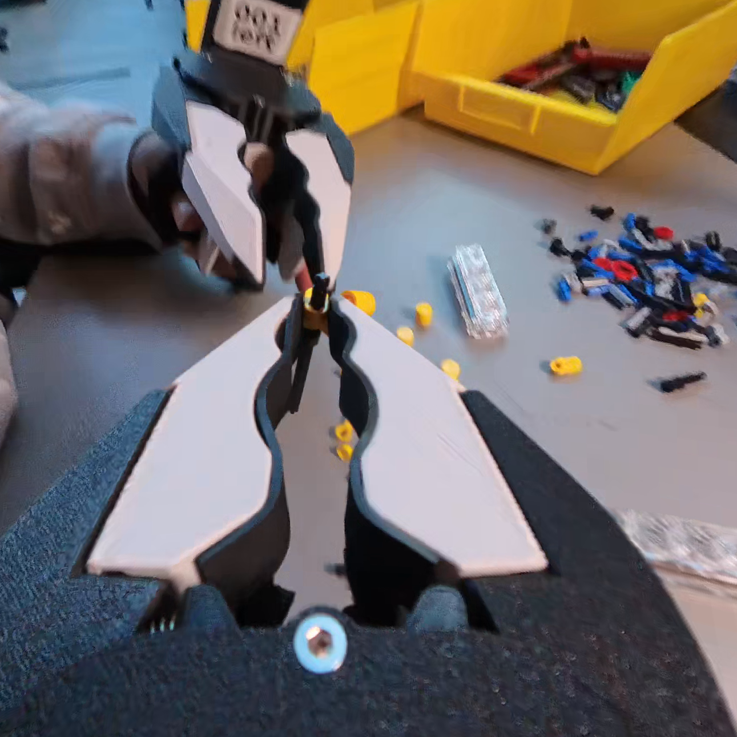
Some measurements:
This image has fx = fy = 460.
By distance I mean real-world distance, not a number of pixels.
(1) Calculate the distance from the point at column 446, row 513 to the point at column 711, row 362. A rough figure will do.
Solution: Around 27 centimetres
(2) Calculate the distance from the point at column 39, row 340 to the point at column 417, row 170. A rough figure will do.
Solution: Around 34 centimetres
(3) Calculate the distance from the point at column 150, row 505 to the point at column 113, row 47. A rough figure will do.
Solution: Around 384 centimetres
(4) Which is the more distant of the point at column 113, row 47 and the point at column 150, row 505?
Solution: The point at column 113, row 47
